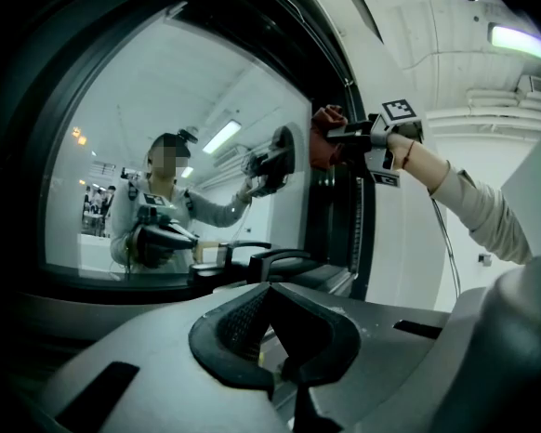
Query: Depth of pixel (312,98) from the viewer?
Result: 52.9 centimeters
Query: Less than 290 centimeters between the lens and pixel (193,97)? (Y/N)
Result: Y
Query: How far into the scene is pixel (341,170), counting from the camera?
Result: 42.2 centimeters
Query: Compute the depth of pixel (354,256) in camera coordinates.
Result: 37.0 centimeters
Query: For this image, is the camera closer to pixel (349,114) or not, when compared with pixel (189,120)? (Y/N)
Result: Y
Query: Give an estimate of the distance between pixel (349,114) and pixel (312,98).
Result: 23.2 centimeters
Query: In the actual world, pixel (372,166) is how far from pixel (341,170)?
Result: 23.6 centimeters
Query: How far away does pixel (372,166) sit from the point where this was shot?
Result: 20.3 centimeters
